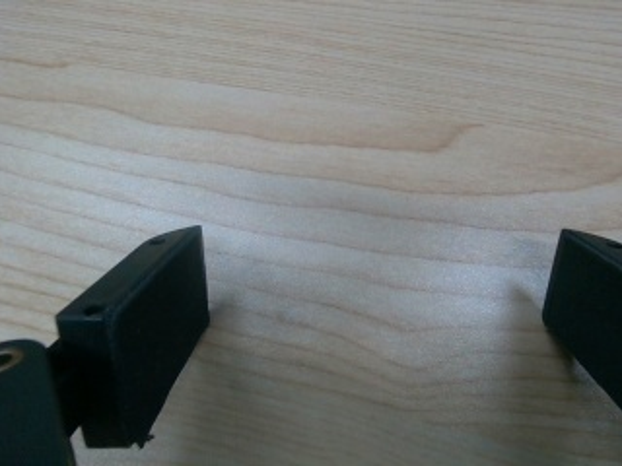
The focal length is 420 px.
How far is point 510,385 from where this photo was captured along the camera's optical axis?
4.73 inches

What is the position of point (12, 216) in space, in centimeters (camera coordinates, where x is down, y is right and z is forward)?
(-0.6, -10.5, 15.4)

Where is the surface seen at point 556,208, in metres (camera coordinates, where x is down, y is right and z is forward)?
(-0.008, 0.083, 0.138)

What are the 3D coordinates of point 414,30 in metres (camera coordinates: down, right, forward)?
(-0.084, 0.043, 0.171)

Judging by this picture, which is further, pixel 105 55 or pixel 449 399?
pixel 105 55

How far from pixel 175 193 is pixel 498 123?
120 mm

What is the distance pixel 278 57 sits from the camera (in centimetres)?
17.1

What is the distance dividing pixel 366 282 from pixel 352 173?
0.130ft

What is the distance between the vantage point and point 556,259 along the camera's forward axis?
0.308 ft

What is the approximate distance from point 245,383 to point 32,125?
0.130m

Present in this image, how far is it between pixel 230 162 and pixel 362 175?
0.048 meters

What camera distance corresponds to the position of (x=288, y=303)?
0.441 ft

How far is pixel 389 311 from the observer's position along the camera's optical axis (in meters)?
0.131

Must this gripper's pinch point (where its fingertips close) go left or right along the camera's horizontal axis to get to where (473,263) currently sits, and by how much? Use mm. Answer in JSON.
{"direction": "right", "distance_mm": 38}

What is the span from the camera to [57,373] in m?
0.066

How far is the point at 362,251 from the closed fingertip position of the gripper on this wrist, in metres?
0.027

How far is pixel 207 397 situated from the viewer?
127mm

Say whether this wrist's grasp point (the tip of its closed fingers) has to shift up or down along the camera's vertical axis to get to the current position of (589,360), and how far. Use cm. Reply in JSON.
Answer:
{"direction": "down", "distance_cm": 2.0}

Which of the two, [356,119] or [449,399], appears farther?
[356,119]

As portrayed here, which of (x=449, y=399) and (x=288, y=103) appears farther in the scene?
(x=288, y=103)

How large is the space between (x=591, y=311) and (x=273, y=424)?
88mm

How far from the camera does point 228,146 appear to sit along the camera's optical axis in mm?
157

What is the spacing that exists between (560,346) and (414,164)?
7.5 centimetres

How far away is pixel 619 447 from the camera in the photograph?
11.2 centimetres

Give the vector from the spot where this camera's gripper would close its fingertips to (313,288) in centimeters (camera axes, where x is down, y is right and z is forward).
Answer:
(1.1, -1.4, 2.4)
